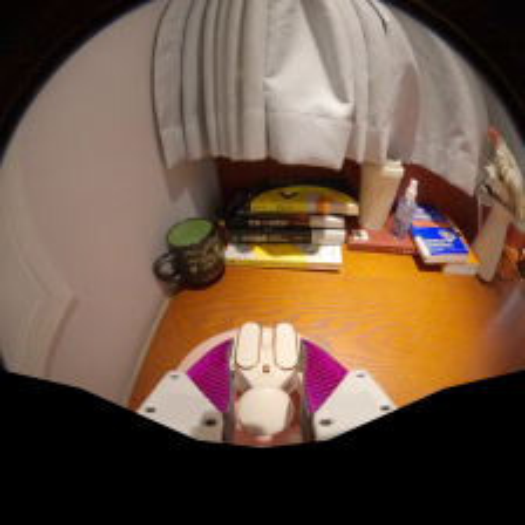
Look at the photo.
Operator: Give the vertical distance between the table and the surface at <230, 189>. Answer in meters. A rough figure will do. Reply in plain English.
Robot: Measured up from the table, the surface at <230, 189> is at 0.06 m.
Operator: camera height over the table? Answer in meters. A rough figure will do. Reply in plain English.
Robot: The lens's height over the table is 0.27 m.
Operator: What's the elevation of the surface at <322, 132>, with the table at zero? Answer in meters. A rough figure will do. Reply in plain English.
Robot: The surface at <322, 132> is 0.23 m above the table.
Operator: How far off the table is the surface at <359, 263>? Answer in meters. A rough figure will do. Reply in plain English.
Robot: Relative to the table, the height of the surface at <359, 263> is 0.00 m.
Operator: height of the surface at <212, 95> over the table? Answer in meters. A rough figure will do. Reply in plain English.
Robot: Relative to the table, the height of the surface at <212, 95> is 0.30 m.
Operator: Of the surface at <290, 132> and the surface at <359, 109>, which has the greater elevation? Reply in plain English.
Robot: The one that's higher is the surface at <359, 109>.
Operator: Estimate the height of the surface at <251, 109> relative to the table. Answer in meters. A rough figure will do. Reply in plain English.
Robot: The surface at <251, 109> is 0.27 m above the table.
